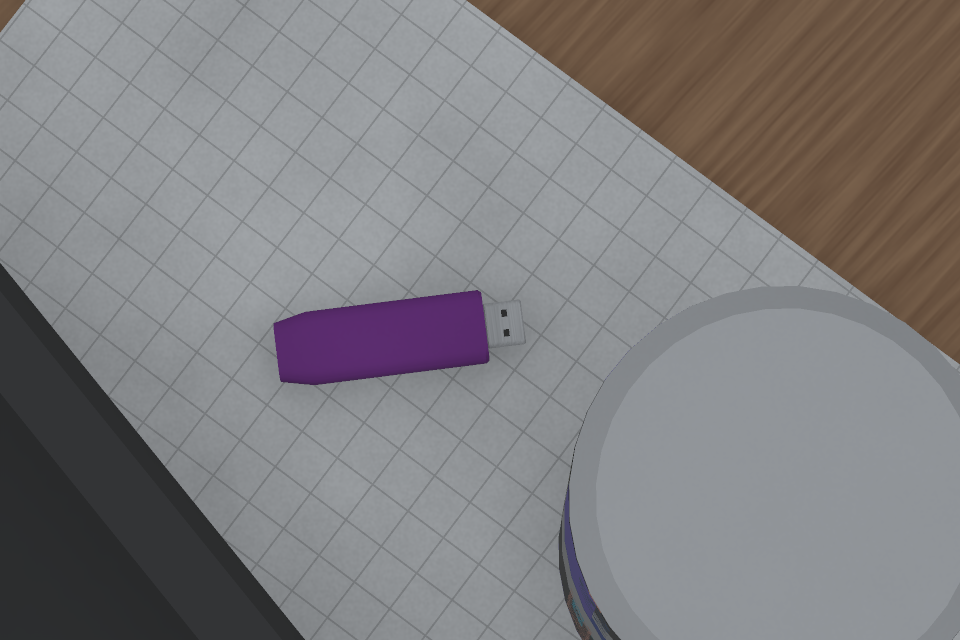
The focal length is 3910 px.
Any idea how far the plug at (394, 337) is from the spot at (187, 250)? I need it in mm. 43
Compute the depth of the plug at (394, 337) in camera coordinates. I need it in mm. 710
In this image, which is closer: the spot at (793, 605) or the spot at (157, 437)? spot at (793, 605)
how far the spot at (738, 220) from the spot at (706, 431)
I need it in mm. 133
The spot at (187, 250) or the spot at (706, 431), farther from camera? spot at (187, 250)
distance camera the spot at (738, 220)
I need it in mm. 721
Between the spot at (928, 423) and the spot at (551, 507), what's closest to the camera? spot at (928, 423)
